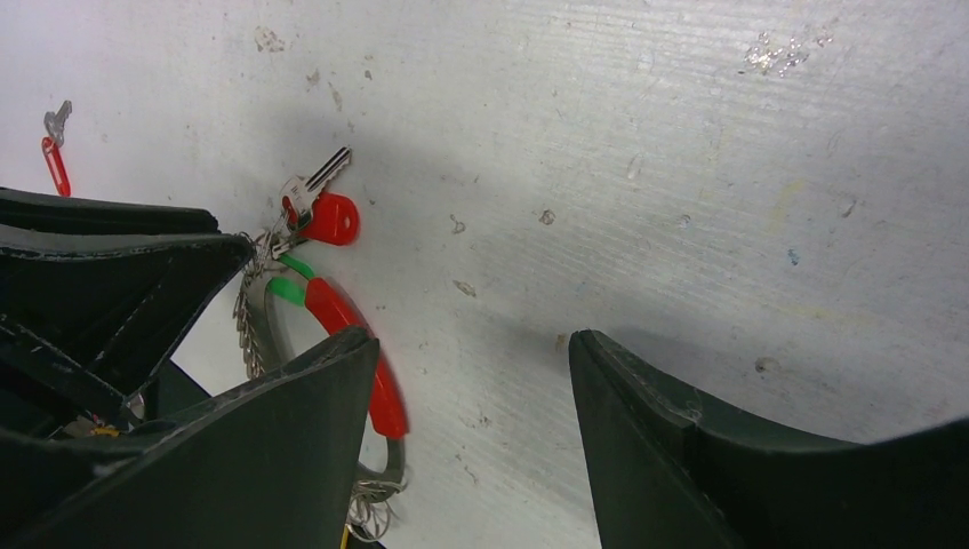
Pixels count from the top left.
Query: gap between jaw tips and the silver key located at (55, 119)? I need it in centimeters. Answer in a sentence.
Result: Measured from the fingertips, the silver key located at (55, 119) is 41.7 cm away.
